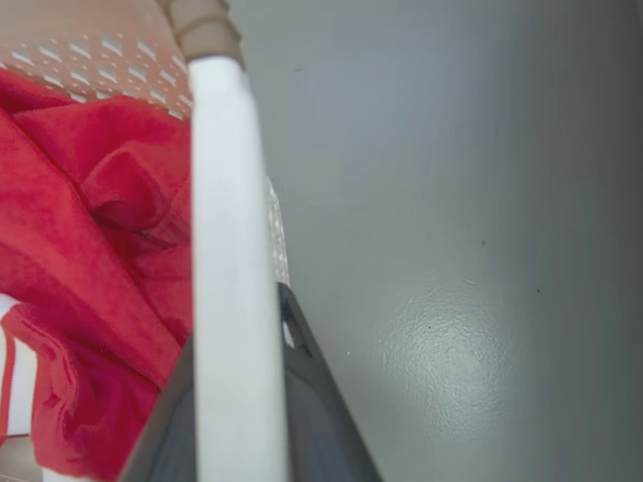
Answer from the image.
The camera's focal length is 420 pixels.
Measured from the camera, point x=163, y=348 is 14.1 centimetres away.
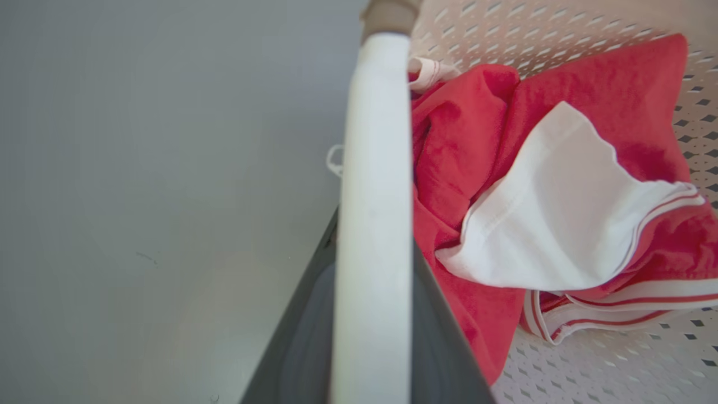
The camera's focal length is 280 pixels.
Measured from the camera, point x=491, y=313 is 15.7 centimetres away.
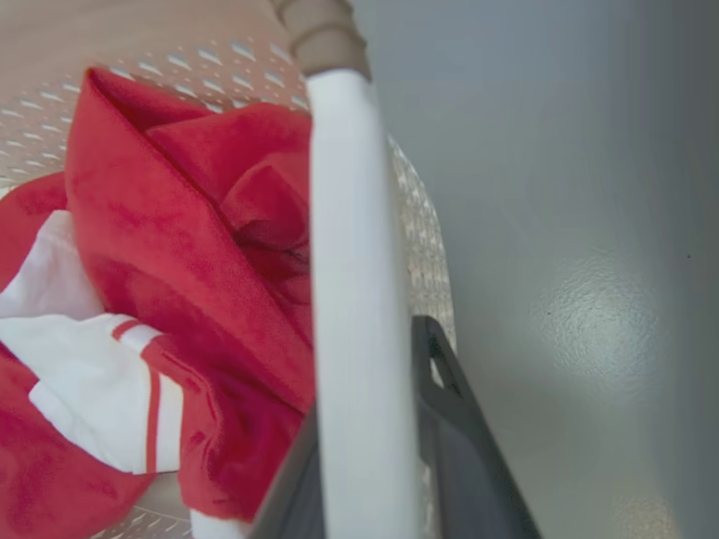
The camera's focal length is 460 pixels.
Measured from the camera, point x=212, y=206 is 15.6 centimetres away.
